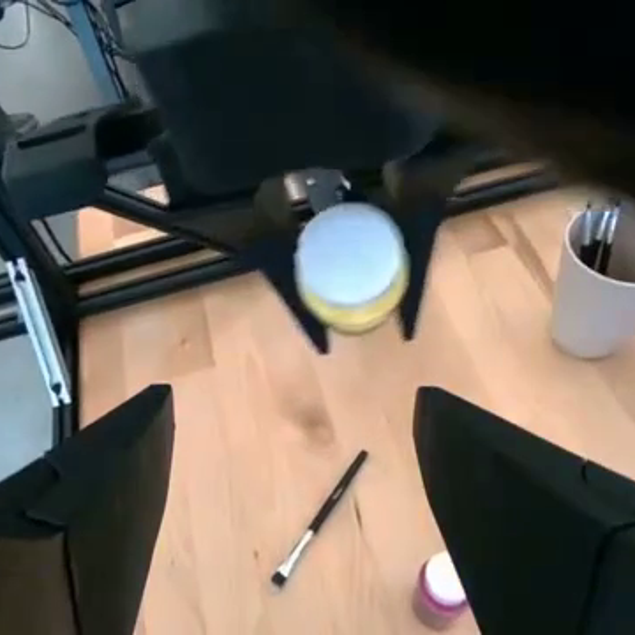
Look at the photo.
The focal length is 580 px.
Q1. If the gripper slid straight sideways into the pink bottle near <438, 598>, which side of the pink bottle near <438, 598>, as the camera sees it, would take the hit, left or right?
A1. left

Q2. If pixels are streamed from the bottom row upward, does the pink bottle near <438, 598> arrive before the white cap near <348, 249>?
A2. yes

Q3. If the gripper moved a little to the right in this view, would it get closer to the pink bottle near <438, 598>?
A3. yes

